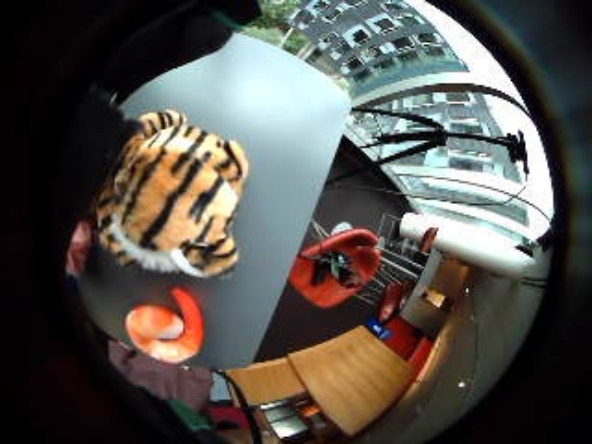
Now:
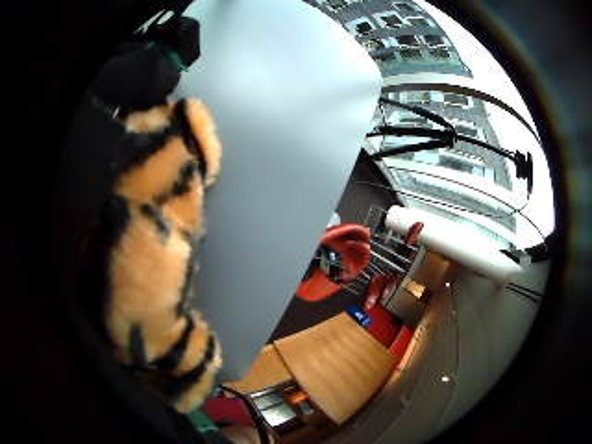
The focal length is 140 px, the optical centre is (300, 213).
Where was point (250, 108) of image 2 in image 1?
[258, 140]
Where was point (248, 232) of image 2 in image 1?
[259, 207]
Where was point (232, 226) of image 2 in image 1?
[250, 202]
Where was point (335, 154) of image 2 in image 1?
[311, 161]
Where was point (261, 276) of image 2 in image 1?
[266, 239]
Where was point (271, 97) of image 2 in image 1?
[268, 133]
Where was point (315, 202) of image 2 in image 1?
[300, 191]
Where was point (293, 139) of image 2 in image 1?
[282, 155]
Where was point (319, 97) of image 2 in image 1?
[297, 128]
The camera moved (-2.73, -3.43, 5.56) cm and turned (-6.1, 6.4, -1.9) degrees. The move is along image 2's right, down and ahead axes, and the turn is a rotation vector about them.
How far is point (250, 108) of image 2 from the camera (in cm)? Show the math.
Match in image 1: (258, 140)
Lens distortion: too large to triangulate
Estimated depth ≈ 5.8 cm
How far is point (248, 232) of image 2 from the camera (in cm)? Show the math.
Match in image 1: (259, 207)
Lens distortion: small
Corrected for the turn = (259, 207) rotated by (6.1, -6.4, 1.9) degrees = (241, 190)
Shift in y = 190 - 232 = -42 px
Pixels from centre = 190 - 213 = -23 px
Depth = (focal length * move down - pixels from centre * move ahead) / shift = (140 * (-3.43) - (-23) * 5.56) / (-42) = (-480.2 - (-127.88)) / (-42) = -352.32 / (-42) = 8.4 cm
